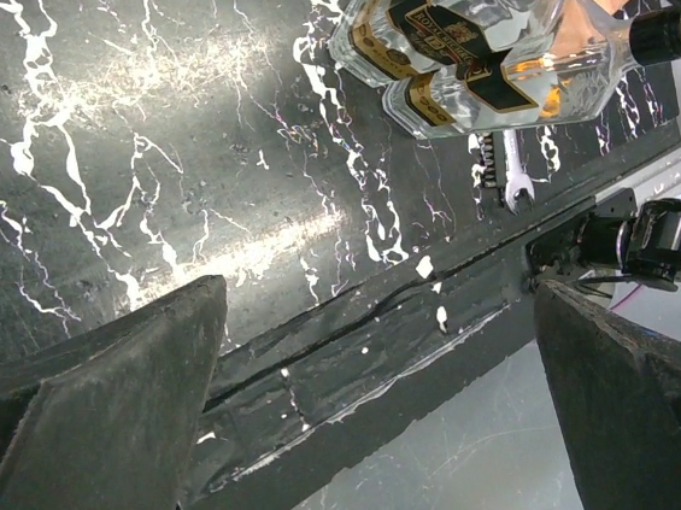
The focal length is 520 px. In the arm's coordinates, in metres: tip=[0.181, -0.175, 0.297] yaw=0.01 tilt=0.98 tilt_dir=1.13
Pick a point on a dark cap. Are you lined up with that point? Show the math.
Dark cap: at (667, 39)
Going straight down, the gripper lands at: (174, 237)
Error right in the picture ≈ 0.200 m
Error up in the picture ≈ 0.113 m
Picture right, in the arm's axes = (cos(yaw), sin(yaw)) = (cos(0.01), sin(0.01)) = (1.000, 0.010)
Picture up, in the arm's axes = (-sin(yaw), cos(yaw)) = (-0.010, 1.000)
Move = error right × picture right + error up × picture up = 0.200 × (1.000, 0.010) + 0.113 × (-0.010, 1.000) = (0.199, 0.115) m
Goal = tip + move = (0.181, -0.175) + (0.199, 0.115) = (0.380, -0.060) m
Length of the move = √(0.199² + 0.115²) = 0.230 m
Lined up (within 0.02 m)? 0.230 ≥ 0.02, so no
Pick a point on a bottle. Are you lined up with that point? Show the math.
Bottle: at (542, 82)
Going straight down, the gripper lands at: (174, 237)
Error right in the picture ≈ 0.187 m
Error up in the picture ≈ 0.102 m
Picture right, in the arm's axes = (cos(yaw), sin(yaw)) = (cos(0.01), sin(0.01)) = (1.000, 0.010)
Picture up, in the arm's axes = (-sin(yaw), cos(yaw)) = (-0.010, 1.000)
Move = error right × picture right + error up × picture up = 0.187 × (1.000, 0.010) + 0.102 × (-0.010, 1.000) = (0.186, 0.104) m
Goal = tip + move = (0.181, -0.175) + (0.186, 0.104) = (0.367, -0.071) m
Length of the move = √(0.186² + 0.104²) = 0.213 m
Lined up (within 0.02 m)? 0.213 ≥ 0.02, so no
